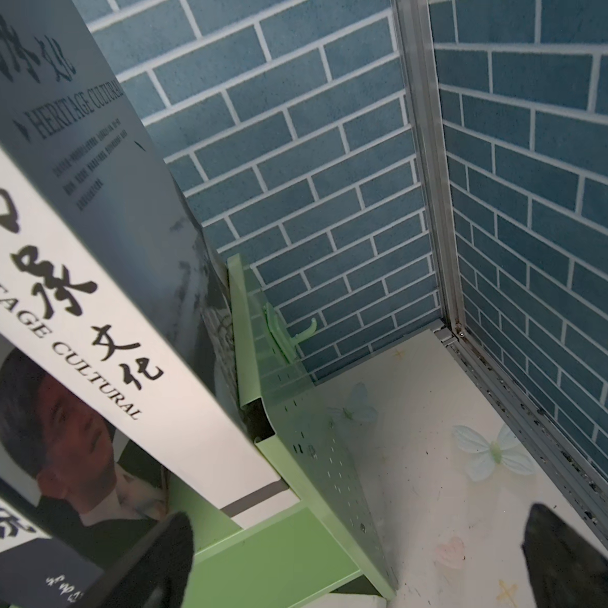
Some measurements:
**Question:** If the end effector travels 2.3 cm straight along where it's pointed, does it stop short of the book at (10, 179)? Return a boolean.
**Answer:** true

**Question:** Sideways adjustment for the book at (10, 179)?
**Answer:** left: 9.5 cm

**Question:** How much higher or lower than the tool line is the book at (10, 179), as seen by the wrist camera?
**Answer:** up: 7.8 cm

